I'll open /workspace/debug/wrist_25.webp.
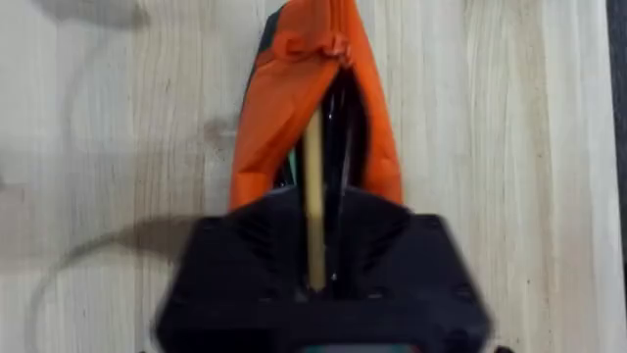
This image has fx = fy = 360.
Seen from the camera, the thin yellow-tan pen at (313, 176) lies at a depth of 18 cm.
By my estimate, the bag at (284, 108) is 18 cm from the camera.
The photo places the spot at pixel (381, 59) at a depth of 30 cm.
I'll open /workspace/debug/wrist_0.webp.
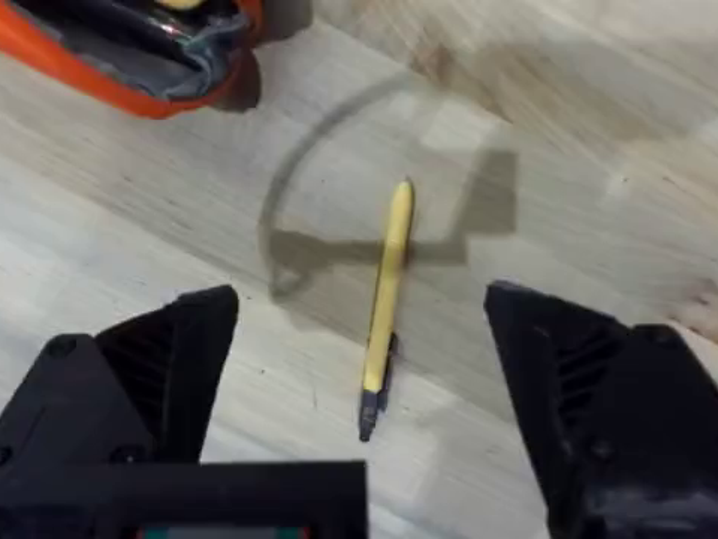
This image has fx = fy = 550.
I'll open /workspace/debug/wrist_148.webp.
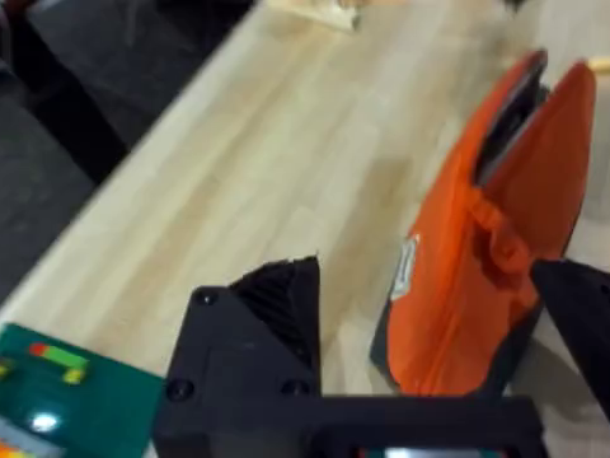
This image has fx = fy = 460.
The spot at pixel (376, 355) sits 28 cm from the camera.
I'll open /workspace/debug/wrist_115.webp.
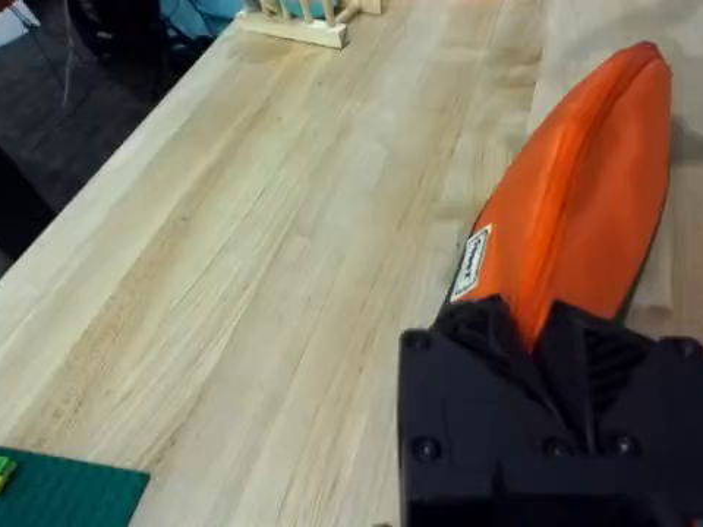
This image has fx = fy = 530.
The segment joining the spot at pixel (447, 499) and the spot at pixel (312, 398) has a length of 20 cm.
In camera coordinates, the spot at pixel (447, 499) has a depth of 8 cm.
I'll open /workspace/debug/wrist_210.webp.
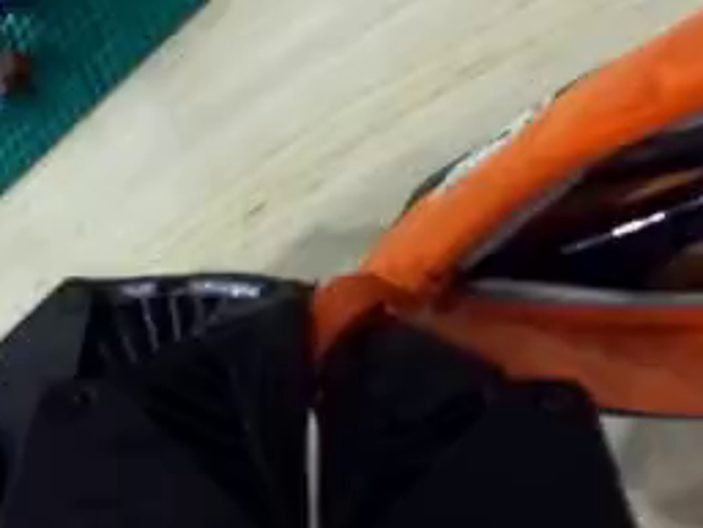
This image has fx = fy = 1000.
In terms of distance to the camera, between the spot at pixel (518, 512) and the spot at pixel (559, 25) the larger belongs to the spot at pixel (559, 25).
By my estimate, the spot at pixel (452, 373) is 12 cm from the camera.
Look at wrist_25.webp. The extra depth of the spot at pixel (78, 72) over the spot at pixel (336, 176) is 5 cm.
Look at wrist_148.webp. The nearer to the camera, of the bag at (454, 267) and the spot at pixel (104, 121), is the bag at (454, 267).
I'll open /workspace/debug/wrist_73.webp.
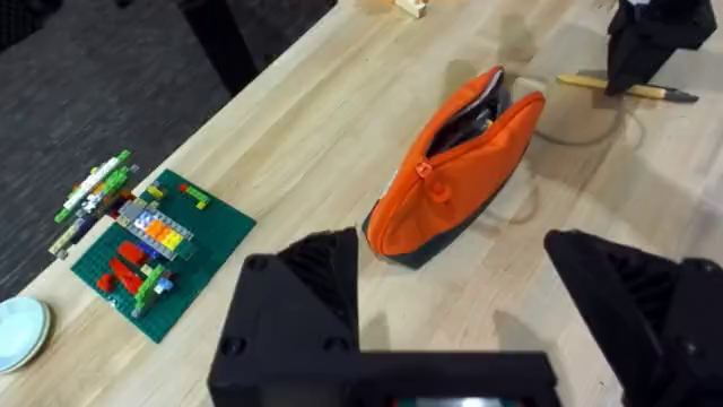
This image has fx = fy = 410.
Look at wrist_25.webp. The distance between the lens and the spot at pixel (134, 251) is 24 cm.
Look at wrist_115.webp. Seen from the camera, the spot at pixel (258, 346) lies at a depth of 30 cm.
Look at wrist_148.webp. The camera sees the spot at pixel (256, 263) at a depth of 35 cm.
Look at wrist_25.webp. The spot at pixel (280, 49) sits 20 cm from the camera.
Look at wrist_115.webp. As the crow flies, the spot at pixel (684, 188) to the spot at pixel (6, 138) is 253 cm.
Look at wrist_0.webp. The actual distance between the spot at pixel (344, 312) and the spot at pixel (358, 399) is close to 5 cm.
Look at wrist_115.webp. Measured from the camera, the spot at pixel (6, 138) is 223 cm away.
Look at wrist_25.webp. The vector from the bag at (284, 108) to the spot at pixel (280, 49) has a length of 4 cm.
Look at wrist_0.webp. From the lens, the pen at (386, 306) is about 28 cm away.
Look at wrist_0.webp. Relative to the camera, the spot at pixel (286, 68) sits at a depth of 26 cm.
